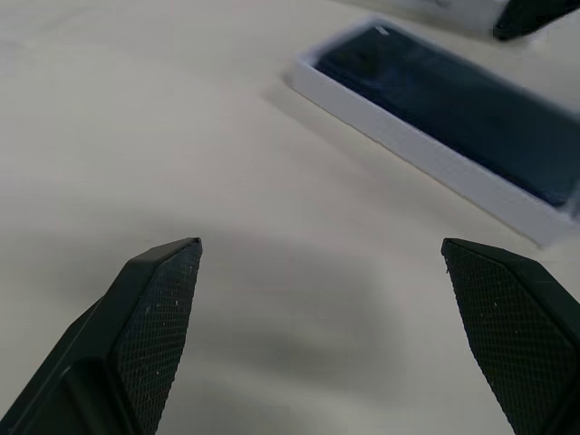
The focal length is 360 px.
Depth check: which is nearer the camera, the spot at [433, 47] or the spot at [546, 333]? the spot at [546, 333]
Any shallow white box in view? Yes
